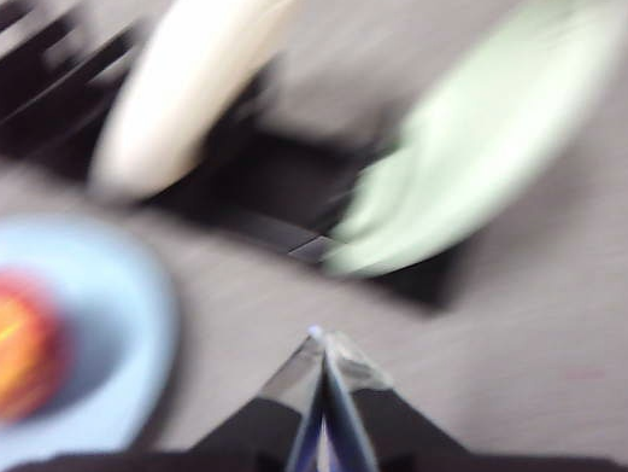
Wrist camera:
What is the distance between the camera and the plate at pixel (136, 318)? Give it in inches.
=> 13 inches
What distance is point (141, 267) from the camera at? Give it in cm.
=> 34 centimeters
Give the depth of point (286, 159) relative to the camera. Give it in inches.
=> 17 inches
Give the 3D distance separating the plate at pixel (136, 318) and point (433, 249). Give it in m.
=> 0.19 meters
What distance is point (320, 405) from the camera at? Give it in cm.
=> 11 centimeters
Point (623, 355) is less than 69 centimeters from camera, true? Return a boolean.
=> true
